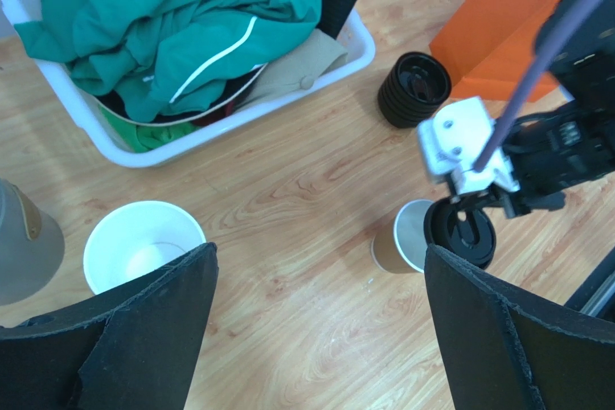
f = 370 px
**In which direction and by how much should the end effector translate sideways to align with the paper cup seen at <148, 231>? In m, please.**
0.153 m left

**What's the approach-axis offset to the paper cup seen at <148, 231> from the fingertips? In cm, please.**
11.0 cm

